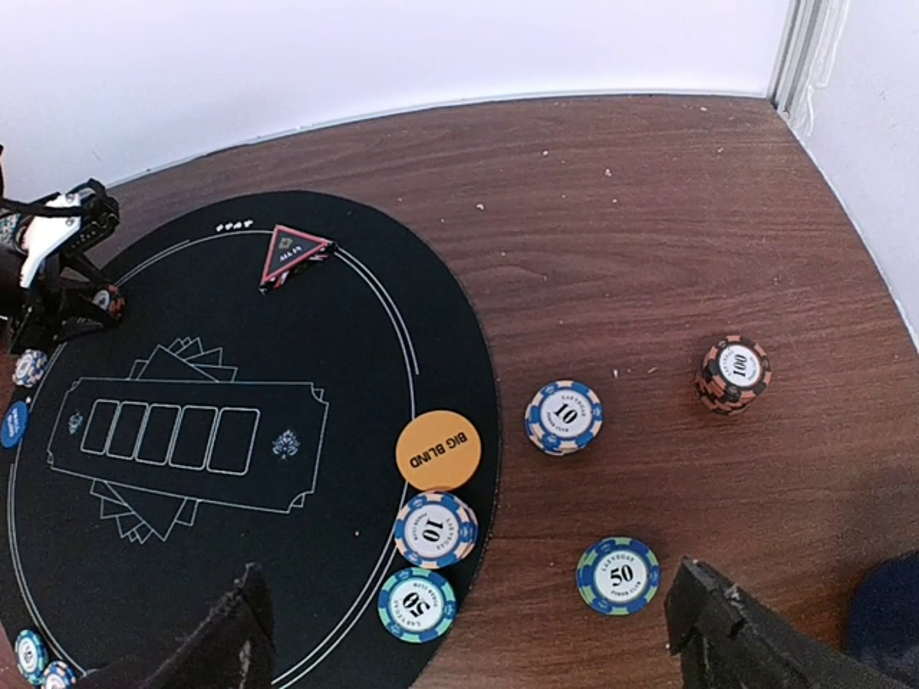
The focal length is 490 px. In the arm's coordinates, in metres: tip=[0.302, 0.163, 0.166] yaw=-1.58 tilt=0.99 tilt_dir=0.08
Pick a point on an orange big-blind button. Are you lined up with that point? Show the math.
Orange big-blind button: pixel (438, 450)
Where the gripper would land if it went straight down: (518, 611)
Offset right in the image ≈ -0.040 m
Offset up in the image ≈ 0.091 m
Image right, in the arm's axes = (cos(yaw), sin(yaw)) = (cos(-1.58), sin(-1.58)) = (-0.009, -1.000)
Image up, in the arm's axes = (-sin(yaw), cos(yaw)) = (1.000, -0.009)
Move = offset right × image right + offset up × image up = -0.040 × (-0.009, -1.000) + 0.091 × (1.000, -0.009) = (0.091, 0.039) m
Goal = tip + move = (0.302, 0.163) + (0.091, 0.039) = (0.393, 0.202) m
Distance to move = √(0.091² + 0.039²) = 0.099 m
Lined up (within 0.02 m)? 0.099 ≥ 0.02, so no
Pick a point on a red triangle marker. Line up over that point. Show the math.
Red triangle marker: pixel (295, 254)
Where the gripper would land if it went straight down: (518, 611)
Offset right in the image ≈ -0.155 m
Offset up in the image ≈ 0.247 m
Image right, in the arm's axes = (cos(yaw), sin(yaw)) = (cos(-1.58), sin(-1.58)) = (-0.009, -1.000)
Image up, in the arm's axes = (-sin(yaw), cos(yaw)) = (1.000, -0.009)
Move = offset right × image right + offset up × image up = -0.155 × (-0.009, -1.000) + 0.247 × (1.000, -0.009) = (0.248, 0.153) m
Goal = tip + move = (0.302, 0.163) + (0.248, 0.153) = (0.550, 0.316) m
Distance to move = √(0.248² + 0.153²) = 0.291 m
Lined up to begin with (within 0.02 m)? 0.291 ≥ 0.02, so no
